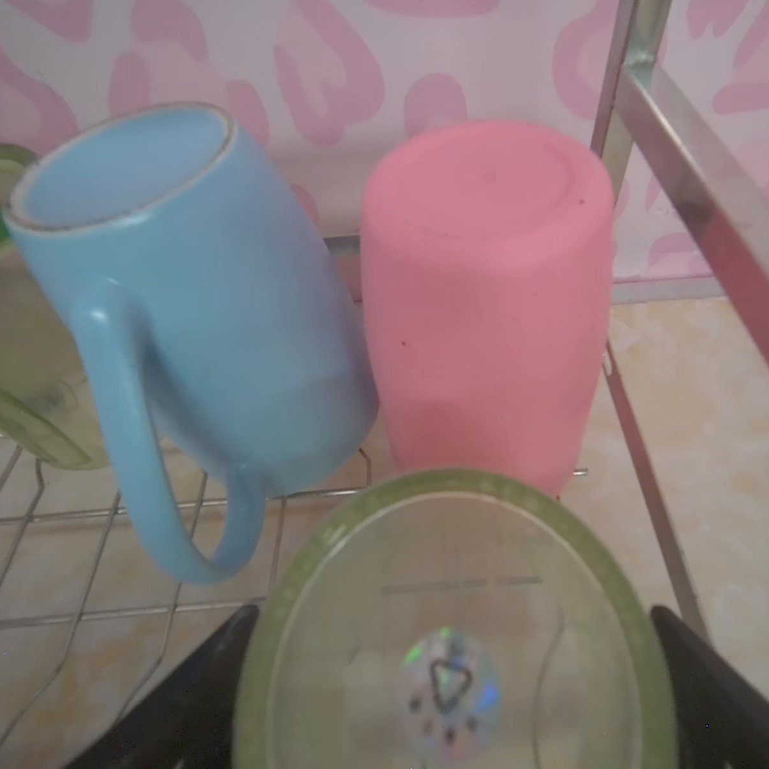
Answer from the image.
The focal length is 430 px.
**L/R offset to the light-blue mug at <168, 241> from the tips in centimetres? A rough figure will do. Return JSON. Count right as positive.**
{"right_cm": -6}

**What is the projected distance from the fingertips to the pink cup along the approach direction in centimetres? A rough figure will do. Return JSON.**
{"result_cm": 3}

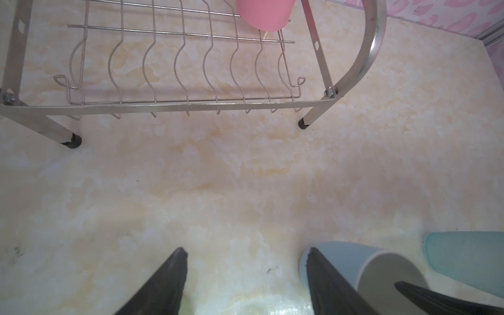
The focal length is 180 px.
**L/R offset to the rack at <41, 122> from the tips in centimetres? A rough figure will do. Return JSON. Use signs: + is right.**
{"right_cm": -19}

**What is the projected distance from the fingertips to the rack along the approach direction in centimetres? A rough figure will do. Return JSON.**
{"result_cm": 10}

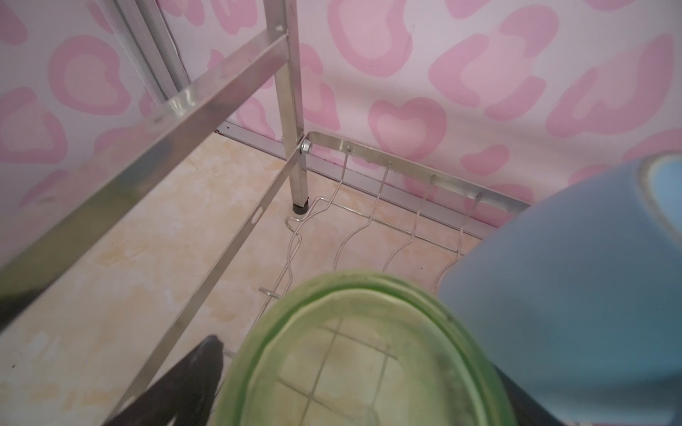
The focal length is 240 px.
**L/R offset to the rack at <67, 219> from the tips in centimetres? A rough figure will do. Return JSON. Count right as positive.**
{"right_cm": -7}

